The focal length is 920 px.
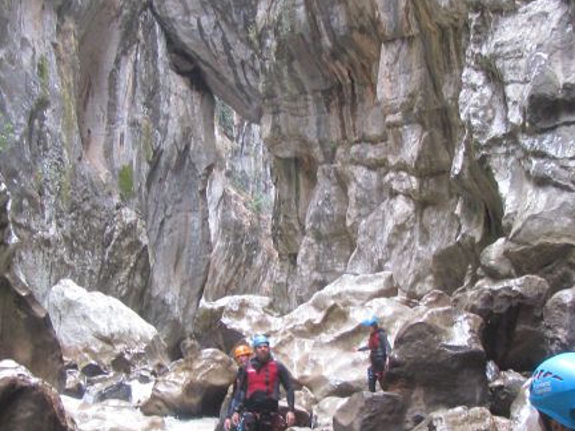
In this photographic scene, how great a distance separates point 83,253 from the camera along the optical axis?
28.6 m

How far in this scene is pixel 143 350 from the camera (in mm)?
24478

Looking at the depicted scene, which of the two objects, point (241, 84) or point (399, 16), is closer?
point (399, 16)

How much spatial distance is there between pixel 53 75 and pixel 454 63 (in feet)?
40.3

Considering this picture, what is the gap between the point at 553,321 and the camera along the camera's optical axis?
11.2 meters

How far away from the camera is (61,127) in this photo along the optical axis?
2643cm

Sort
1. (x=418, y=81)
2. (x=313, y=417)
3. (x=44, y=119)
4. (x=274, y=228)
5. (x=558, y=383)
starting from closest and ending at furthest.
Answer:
(x=558, y=383)
(x=313, y=417)
(x=418, y=81)
(x=44, y=119)
(x=274, y=228)

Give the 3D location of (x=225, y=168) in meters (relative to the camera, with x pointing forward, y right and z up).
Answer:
(44.96, -3.02, 2.30)

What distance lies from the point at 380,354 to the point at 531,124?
471 cm

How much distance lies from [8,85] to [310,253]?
9390 mm

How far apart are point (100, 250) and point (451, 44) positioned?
49.3 ft

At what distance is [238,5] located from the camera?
105ft

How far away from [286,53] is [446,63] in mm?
7432

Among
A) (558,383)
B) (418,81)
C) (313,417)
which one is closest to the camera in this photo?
(558,383)

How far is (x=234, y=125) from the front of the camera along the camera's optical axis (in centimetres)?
5044

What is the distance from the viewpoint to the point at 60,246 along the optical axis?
26322 mm

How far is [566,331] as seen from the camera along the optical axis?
35.3 feet

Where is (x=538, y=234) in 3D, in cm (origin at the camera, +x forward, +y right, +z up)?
(1357, 374, -29)

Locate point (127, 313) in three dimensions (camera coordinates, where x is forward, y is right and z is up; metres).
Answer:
(25.48, -4.46, -2.73)

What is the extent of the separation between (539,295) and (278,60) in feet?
50.9

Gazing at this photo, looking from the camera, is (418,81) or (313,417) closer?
(313,417)

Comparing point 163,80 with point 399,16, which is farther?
point 163,80

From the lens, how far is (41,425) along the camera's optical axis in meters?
7.66
